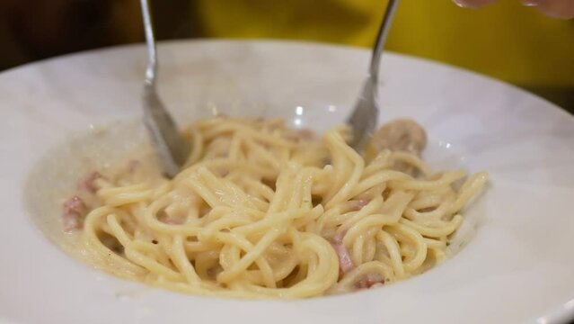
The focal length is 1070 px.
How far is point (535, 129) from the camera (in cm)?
46.3
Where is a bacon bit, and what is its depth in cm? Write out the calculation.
Position in the image: (342, 255)
Edge pixels: (338, 235), (346, 273)
Apparent size = sqrt((346 - 338)^2 + (273 - 235)^2) = 39 px
Physical size: about 1.5 cm
Depth = focal length * physical size / apparent size = 1070 * 1.5 / 39 = 41.2 cm
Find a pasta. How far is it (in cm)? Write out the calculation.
Position in the image: (269, 214)
Edge pixels: (65, 221), (485, 182)
Apparent size = sqrt((485 - 65)^2 + (221 - 182)^2) = 422 px
Physical size: about 16.9 cm
Depth = focal length * physical size / apparent size = 1070 * 16.9 / 422 = 42.9 cm
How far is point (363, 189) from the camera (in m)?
0.441
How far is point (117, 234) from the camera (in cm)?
42.1
